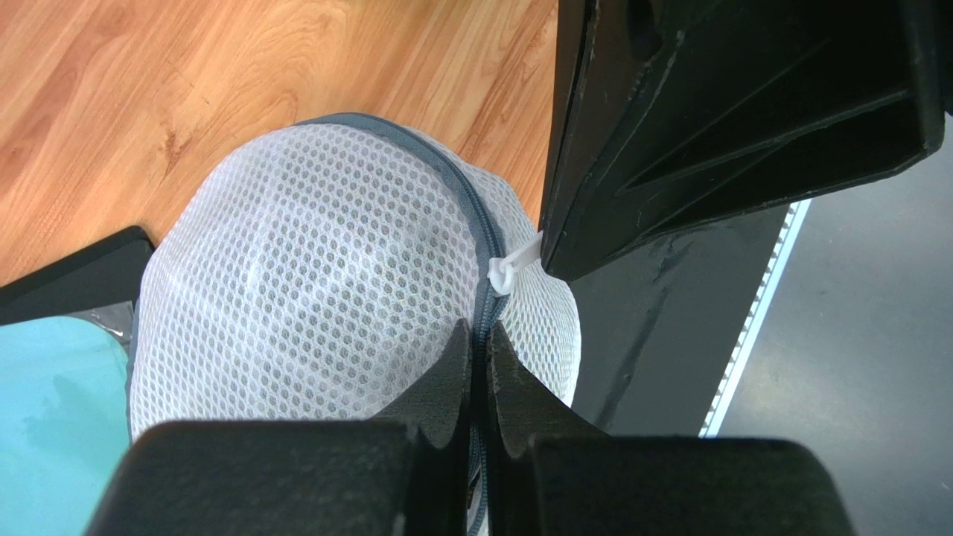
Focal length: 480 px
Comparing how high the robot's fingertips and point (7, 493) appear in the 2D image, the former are higher.
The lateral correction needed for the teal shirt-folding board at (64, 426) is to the left.
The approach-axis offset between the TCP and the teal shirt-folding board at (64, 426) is 1 centimetre.
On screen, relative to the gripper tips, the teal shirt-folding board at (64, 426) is lower.
